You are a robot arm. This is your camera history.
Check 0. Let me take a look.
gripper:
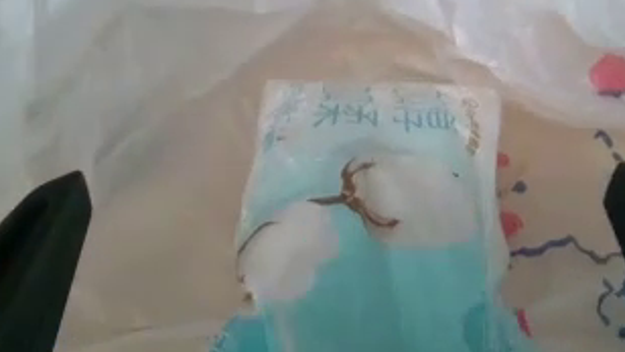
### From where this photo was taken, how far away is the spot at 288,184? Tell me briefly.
Maybe 8.2 inches.

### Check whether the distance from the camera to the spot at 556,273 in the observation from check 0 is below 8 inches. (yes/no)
no

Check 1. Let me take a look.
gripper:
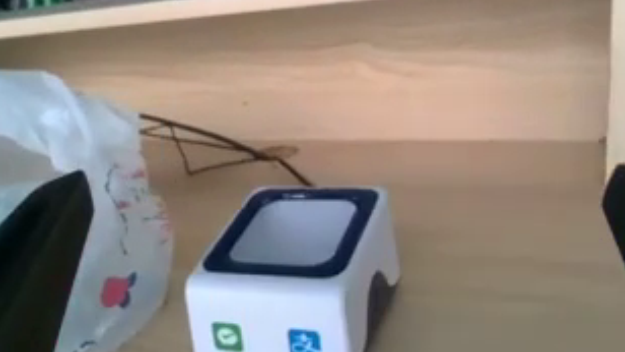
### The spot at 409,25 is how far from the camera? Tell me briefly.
Approximately 25.5 inches.

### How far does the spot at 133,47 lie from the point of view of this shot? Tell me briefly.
It's roughly 31.4 inches from the lens.

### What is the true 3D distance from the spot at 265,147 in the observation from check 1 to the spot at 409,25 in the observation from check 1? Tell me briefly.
It comes to 8.2 inches.

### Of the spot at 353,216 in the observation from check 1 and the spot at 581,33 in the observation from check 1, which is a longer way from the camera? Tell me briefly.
It would be the spot at 581,33 in the observation from check 1.

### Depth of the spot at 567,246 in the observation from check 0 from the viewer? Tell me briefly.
The spot at 567,246 in the observation from check 0 sits about 10.9 inches away.

